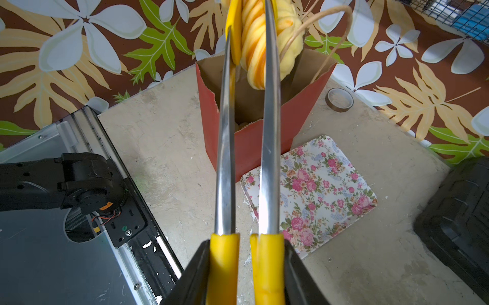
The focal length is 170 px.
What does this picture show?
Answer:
It shows a gripper with long metal fingers over an open reddish box and a flat floral-patterned item, with leaf-print fabric behind them.
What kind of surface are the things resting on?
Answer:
They are on a plain, pale greyish-beige surface.
hmm, the bare floral tray at (317, 190)... left of my hand or right?
Answer:
right
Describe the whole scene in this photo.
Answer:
A gripper with long metal fingers and yellow ends reaches over a pale surface, near an open reddish box with something yellow at it. A flat item with a pink floral pattern lies beside the box, along with a small dark ring and a black object at the right edge. Brown fabric printed with leaves and white flowers runs along the top, and a black mechanical arm is on the left.
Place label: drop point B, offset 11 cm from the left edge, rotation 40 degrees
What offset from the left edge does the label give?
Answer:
11 cm
